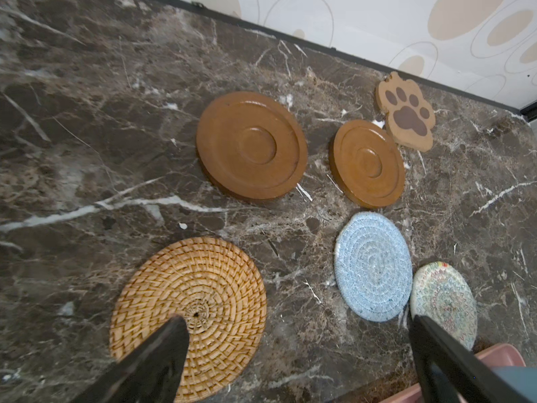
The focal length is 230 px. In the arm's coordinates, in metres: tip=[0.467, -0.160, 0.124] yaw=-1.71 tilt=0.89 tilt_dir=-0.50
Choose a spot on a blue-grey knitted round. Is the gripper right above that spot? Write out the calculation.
Blue-grey knitted round: at (373, 263)
Going straight down, the gripper lands at: (245, 311)
Gap right in the picture ≈ 0.134 m
Gap up in the picture ≈ 0.039 m
Picture right, in the arm's axes = (cos(yaw), sin(yaw)) = (cos(-1.71), sin(-1.71)) = (-0.139, -0.990)
Picture up, in the arm's axes = (-sin(yaw), cos(yaw)) = (0.990, -0.139)
Move = gap right * picture right + gap up * picture up = 0.134 * (-0.139, -0.990) + 0.039 * (0.990, -0.139) = (0.020, -0.138) m
Goal = tip + move = (0.467, -0.160) + (0.020, -0.138) = (0.487, -0.298) m
Length of the move = sqrt(0.020^2 + (-0.138)^2) = 0.139 m
Lined up (within 0.02 m)? 0.139 >= 0.02, so no
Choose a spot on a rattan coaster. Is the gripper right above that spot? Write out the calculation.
Rattan coaster: at (200, 280)
Going straight down, the gripper lands at: (245, 311)
Gap right in the picture ≈ -0.037 m
Gap up in the picture ≈ 0.022 m
Picture right, in the arm's axes = (cos(yaw), sin(yaw)) = (cos(-1.71), sin(-1.71)) = (-0.139, -0.990)
Picture up, in the arm's axes = (-sin(yaw), cos(yaw)) = (0.990, -0.139)
Move = gap right * picture right + gap up * picture up = -0.037 * (-0.139, -0.990) + 0.022 * (0.990, -0.139) = (0.027, 0.034) m
Goal = tip + move = (0.467, -0.160) + (0.027, 0.034) = (0.494, -0.126) m
Length of the move = sqrt(0.027^2 + 0.034^2) = 0.043 m
Lined up (within 0.02 m)? 0.043 >= 0.02, so no
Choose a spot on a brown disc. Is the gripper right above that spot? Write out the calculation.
Brown disc: at (252, 143)
Going straight down, the gripper lands at: (245, 311)
Gap right in the picture ≈ -0.005 m (measured in the arm's xy plane; from this camera angle, the point appears right of the landing spot)
Gap up in the picture ≈ 0.145 m
Picture right, in the arm's axes = (cos(yaw), sin(yaw)) = (cos(-1.71), sin(-1.71)) = (-0.139, -0.990)
Picture up, in the arm's axes = (-sin(yaw), cos(yaw)) = (0.990, -0.139)
Move = gap right * picture right + gap up * picture up = -0.005 * (-0.139, -0.990) + 0.145 * (0.990, -0.139) = (0.144, -0.015) m
Goal = tip + move = (0.467, -0.160) + (0.144, -0.015) = (0.611, -0.175) m
Length of the move = sqrt(0.144^2 + (-0.015)^2) = 0.145 m
Lined up (within 0.02 m)? 0.145 >= 0.02, so no
